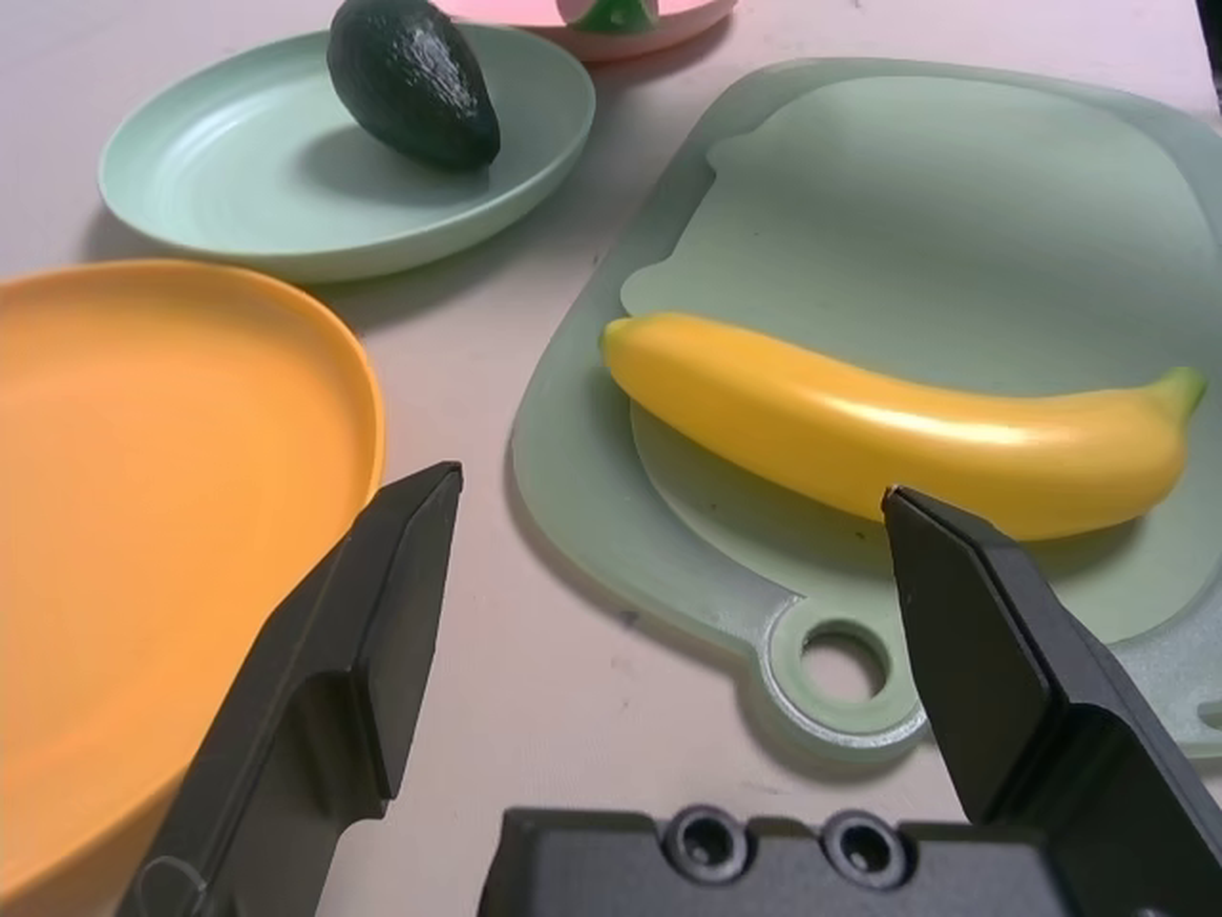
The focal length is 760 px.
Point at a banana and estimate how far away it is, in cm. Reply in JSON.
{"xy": [898, 430], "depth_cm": 17.1}
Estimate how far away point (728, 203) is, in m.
0.295
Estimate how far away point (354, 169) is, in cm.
31.9
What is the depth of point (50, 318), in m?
0.248
